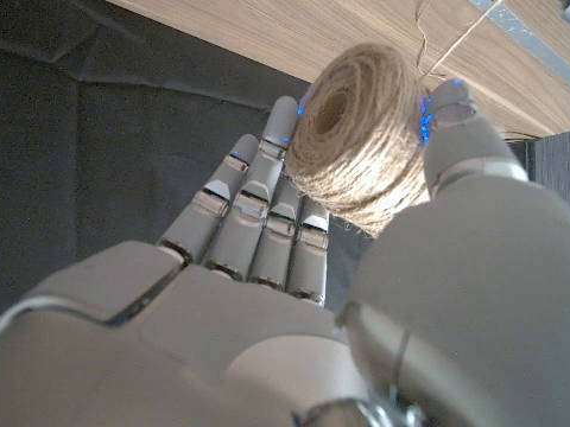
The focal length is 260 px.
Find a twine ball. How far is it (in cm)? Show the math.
Location: (354, 164)
Opposite edges: (292, 143), (420, 138)
Size in the image = sqrt((420 - 292)**2 + (143 - 138)**2) = 128 px
Actual size ~ 5.3 cm
Depth = focal length * actual size / size in the image = 260 * 5.3 / 128 = 10.8 cm
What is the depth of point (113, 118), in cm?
37.2
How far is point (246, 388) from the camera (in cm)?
5.2
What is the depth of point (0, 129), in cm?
32.6
